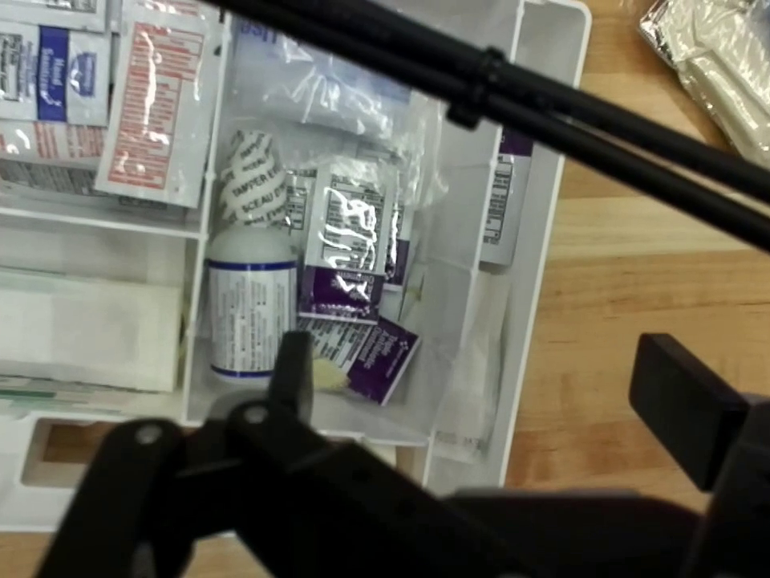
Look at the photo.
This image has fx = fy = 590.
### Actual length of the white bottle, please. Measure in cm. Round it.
approximately 6 centimetres

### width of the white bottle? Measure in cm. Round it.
approximately 3 centimetres

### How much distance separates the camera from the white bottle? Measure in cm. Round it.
approximately 22 centimetres

